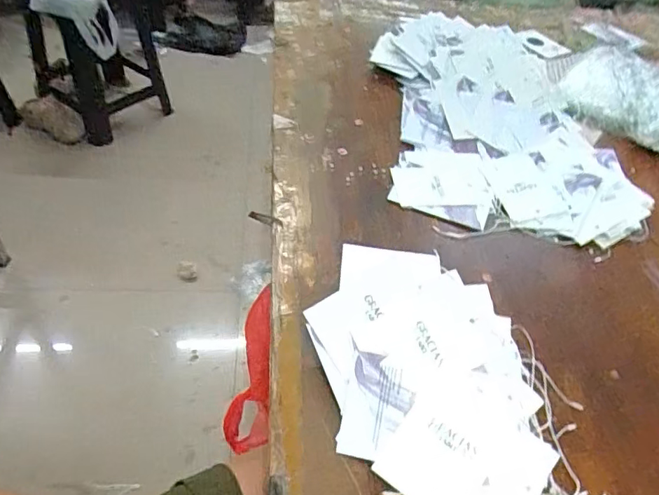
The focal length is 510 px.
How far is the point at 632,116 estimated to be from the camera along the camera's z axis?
2.189 feet

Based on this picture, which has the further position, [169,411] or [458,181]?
[169,411]

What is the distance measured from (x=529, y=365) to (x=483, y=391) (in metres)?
0.06

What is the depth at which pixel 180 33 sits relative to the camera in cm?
222.5

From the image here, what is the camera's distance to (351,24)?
841 mm

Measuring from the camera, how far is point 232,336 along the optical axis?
4.066 feet

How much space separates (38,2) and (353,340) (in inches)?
59.51

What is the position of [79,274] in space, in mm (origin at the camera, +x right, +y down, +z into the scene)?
(-781, 85, 1586)

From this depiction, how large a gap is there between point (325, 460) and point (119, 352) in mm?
1061

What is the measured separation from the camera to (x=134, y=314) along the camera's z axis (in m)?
1.29

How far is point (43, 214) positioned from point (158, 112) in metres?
0.52

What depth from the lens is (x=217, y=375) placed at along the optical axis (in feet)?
3.84

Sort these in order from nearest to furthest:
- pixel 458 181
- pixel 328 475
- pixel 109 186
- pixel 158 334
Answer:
pixel 328 475 < pixel 458 181 < pixel 158 334 < pixel 109 186

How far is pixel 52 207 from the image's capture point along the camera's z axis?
1645 mm

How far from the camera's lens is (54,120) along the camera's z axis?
1.66m

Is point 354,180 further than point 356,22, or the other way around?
point 356,22

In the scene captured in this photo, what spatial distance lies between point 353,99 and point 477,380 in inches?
17.13

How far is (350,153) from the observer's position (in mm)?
587

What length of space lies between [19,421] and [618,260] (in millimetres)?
1225

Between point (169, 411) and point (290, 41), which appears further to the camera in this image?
point (169, 411)

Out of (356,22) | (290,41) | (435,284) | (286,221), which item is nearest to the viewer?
(435,284)

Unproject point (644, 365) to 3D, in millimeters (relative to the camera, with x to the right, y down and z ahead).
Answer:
(258, 97, 418)

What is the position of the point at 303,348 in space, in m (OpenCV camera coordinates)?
(-0.020, 0.077, 0.384)
